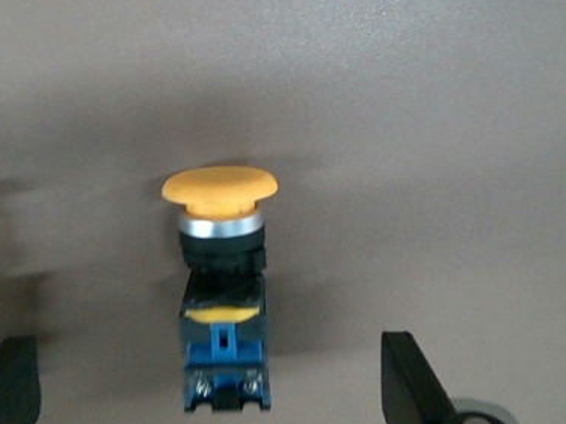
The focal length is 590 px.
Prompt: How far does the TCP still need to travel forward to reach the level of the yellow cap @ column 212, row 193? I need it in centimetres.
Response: Something like 3.5 cm.

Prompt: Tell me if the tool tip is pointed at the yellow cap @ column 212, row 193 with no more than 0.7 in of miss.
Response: no

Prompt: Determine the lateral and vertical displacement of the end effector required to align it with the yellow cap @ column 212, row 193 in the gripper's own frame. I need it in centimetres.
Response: You'd move 0.1 cm left and 3.5 cm up.

